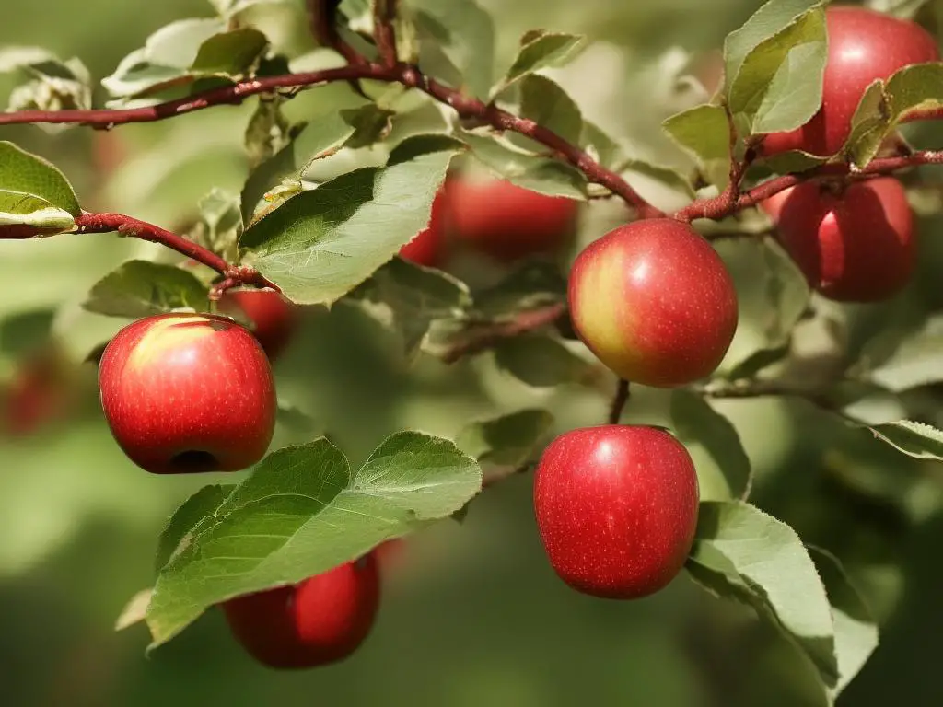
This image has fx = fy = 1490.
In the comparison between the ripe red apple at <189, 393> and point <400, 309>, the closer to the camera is the ripe red apple at <189, 393>.
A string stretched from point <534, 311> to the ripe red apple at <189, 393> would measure 24cm.
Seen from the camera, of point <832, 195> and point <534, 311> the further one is point <534, 311>.
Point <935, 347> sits 76cm from the camera.
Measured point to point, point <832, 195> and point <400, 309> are 20cm apart.
